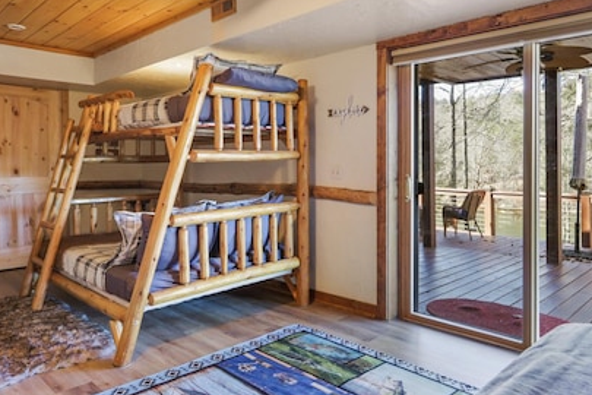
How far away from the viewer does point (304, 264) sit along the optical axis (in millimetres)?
3613

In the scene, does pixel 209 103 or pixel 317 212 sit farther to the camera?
pixel 317 212

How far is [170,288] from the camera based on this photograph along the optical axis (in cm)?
282

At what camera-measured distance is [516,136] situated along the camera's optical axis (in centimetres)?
275

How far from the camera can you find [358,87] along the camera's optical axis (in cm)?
333

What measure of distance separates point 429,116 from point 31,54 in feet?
13.2

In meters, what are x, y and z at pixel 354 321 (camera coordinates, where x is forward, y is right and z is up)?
(3.27, 0.44, -0.91)

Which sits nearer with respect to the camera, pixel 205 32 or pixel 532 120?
pixel 532 120

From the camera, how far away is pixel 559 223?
3545 mm

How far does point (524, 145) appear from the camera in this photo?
261 cm

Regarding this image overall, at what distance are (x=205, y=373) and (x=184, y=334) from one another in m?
0.67

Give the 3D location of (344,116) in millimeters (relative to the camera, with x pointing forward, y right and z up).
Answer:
(3468, 399, 667)

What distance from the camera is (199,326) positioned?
3.21m

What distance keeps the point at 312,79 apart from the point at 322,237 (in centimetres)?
137

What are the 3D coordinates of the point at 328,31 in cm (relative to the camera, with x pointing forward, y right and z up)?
(288, 22, 114)

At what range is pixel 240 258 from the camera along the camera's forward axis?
3.20 metres

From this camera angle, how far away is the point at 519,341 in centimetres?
268

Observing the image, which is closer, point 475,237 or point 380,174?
point 380,174

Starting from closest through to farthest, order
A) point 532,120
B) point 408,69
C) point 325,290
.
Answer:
point 532,120 < point 408,69 < point 325,290

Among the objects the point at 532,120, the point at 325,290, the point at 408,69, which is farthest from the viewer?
the point at 325,290

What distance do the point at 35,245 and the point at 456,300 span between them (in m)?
3.61

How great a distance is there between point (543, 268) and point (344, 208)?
4.87 feet

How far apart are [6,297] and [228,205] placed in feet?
7.64
